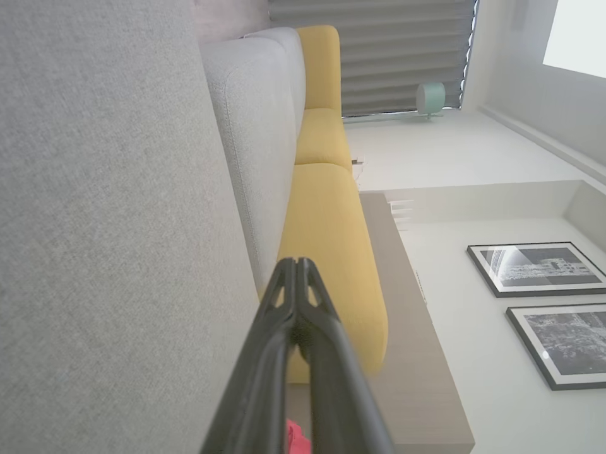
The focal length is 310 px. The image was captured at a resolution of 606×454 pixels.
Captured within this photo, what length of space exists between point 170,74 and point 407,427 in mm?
1004

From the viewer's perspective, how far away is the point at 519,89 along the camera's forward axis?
3017mm

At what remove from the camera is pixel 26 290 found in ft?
0.414

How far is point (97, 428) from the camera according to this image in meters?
0.159

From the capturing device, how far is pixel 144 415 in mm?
197

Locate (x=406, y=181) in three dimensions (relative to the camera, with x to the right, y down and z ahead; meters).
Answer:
(0.715, -0.312, 2.170)

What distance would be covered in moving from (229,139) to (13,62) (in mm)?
476

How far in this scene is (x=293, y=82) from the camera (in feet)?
5.446

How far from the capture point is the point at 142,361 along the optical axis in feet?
0.652

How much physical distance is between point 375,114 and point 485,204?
6.621 ft

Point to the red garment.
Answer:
[297,440]

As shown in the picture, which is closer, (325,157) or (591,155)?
(325,157)

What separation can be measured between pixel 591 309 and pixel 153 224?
196.7 centimetres

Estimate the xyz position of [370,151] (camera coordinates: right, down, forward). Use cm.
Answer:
(58.1, -66.2, 273.6)

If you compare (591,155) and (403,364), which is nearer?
(403,364)

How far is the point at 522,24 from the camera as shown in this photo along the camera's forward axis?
9.611ft

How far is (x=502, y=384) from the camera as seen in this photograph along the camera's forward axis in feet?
3.930

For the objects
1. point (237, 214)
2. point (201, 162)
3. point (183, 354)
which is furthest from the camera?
point (237, 214)
